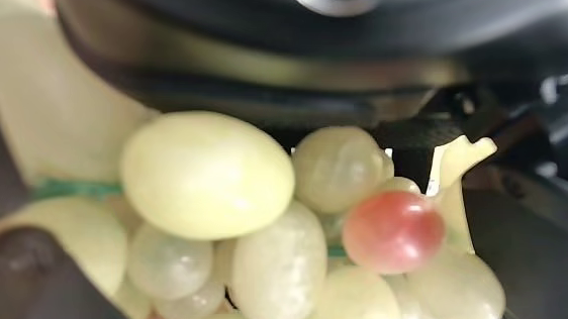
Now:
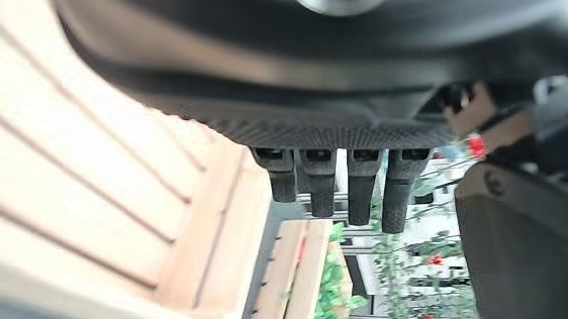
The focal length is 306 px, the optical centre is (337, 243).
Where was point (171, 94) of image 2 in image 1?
on the gripper
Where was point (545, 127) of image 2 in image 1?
on the gripper
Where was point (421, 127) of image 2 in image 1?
on the gripper
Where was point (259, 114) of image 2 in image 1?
on the gripper
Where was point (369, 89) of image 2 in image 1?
on the gripper
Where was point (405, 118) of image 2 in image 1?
on the gripper
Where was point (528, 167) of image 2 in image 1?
on the gripper
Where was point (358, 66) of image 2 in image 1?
on the gripper
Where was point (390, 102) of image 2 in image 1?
on the gripper
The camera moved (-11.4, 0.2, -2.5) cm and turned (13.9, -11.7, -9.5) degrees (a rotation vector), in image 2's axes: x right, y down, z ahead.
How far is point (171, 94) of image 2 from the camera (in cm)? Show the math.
Match in image 1: it moves with the camera, so can't triangulate
Depth ~ 5.4 cm
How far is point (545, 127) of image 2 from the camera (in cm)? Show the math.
Match in image 1: it moves with the camera, so can't triangulate
Depth ~ 5.4 cm
